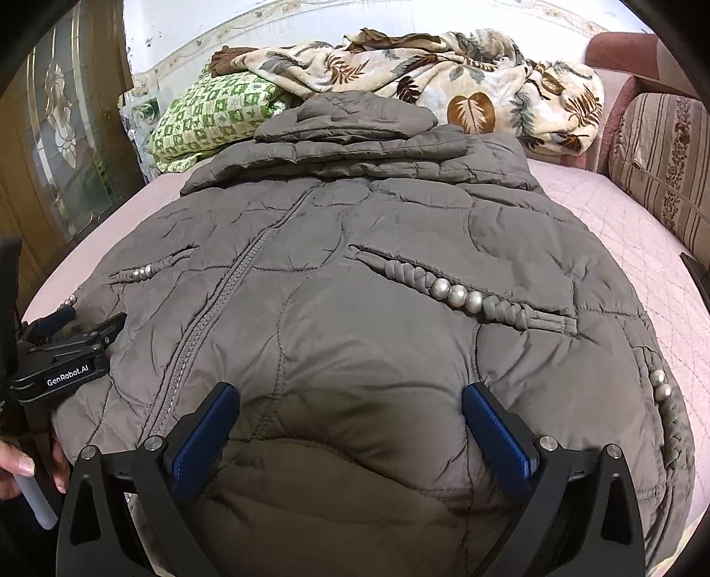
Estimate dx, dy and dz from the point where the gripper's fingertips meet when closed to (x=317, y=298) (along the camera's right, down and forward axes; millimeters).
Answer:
(-18, -41, 10)

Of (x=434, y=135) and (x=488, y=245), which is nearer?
(x=488, y=245)

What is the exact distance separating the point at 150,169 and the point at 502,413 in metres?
1.306

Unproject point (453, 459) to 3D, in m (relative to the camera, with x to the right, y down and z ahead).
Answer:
(0.037, 0.055, 0.082)

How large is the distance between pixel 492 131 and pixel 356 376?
1.961 ft

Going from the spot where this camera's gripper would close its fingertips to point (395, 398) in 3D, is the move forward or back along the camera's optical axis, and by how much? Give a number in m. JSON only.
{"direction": "back", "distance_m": 0.032}

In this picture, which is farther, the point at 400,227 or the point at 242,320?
the point at 400,227

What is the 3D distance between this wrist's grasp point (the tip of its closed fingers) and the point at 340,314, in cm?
3.3

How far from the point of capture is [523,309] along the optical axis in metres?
0.122

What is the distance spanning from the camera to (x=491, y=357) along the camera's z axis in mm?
107

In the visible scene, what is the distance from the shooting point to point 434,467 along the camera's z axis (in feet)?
0.264

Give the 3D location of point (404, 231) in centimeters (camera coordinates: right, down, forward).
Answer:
(3.7, -5.3, 18.4)

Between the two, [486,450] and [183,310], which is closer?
[486,450]

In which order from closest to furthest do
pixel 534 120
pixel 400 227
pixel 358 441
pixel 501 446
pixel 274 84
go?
1. pixel 501 446
2. pixel 358 441
3. pixel 400 227
4. pixel 534 120
5. pixel 274 84

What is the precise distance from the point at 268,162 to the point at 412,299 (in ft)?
0.907

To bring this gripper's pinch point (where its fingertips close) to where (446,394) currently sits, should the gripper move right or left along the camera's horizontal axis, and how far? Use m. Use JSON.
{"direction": "right", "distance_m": 0.036}

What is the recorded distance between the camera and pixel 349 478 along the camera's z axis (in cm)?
8.2

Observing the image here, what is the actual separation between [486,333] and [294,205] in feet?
0.689

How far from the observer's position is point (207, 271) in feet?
0.565

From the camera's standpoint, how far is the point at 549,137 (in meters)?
0.385

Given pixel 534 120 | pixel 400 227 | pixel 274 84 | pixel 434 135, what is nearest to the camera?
pixel 400 227

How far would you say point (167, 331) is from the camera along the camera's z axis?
133mm

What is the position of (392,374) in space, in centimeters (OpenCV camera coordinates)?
(1.6, 2.7, 10.5)

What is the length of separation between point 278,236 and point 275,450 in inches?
6.01

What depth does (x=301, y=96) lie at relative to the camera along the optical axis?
0.493 m

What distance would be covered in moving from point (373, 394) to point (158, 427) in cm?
10.1

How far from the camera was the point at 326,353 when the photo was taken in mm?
114
